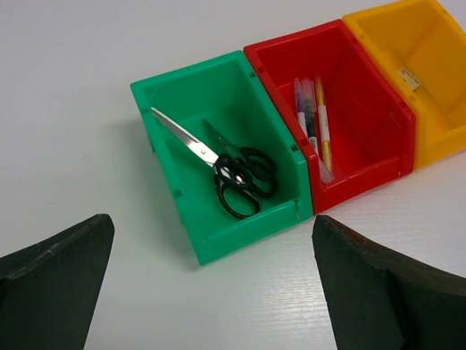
Q: Tell me how far the end effector's fingertips are from the yellow bin at pixel (451, 84).
A: It measures 14.9 inches.
Q: Would the gripper have to move left or right to meet the scissors at pixel (231, 171)?
A: It's right for the scissors at pixel (231, 171).
Q: How far in the gripper's pointing direction does the scissors at pixel (231, 171) lie beyond the fingertips?
A: Roughly 5.7 inches.
